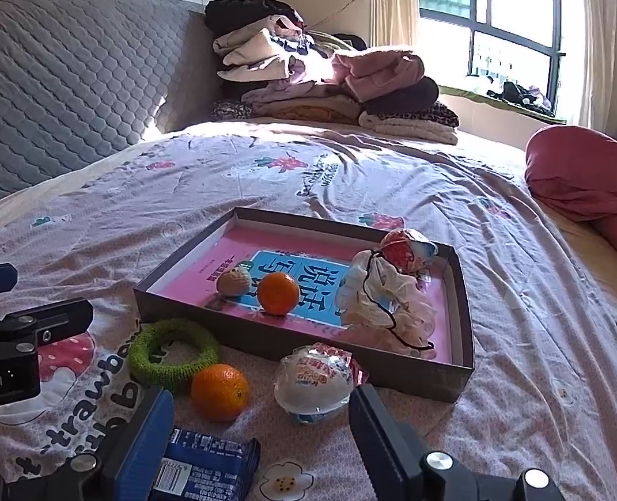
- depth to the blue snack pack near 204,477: 16.2 centimetres
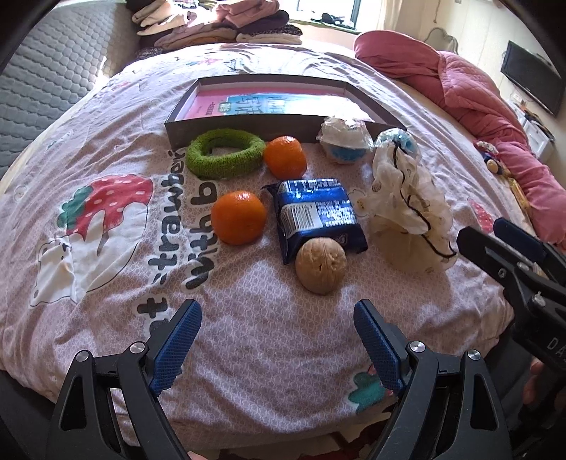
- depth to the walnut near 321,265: 12.5 centimetres
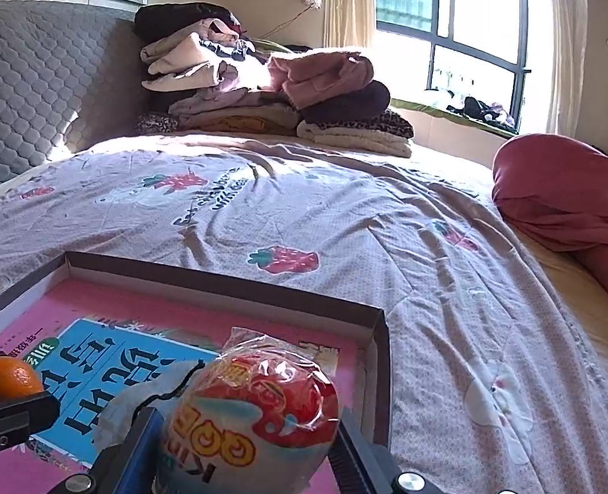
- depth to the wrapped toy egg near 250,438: 7.9 centimetres
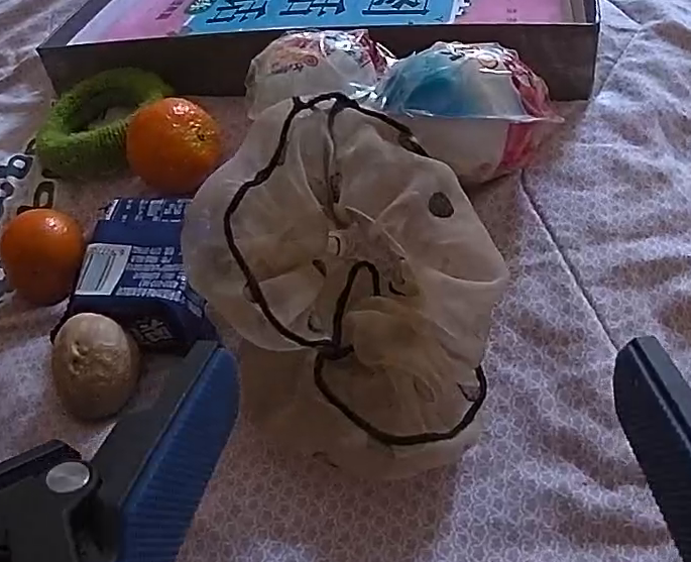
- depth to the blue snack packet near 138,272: 20.4 centimetres
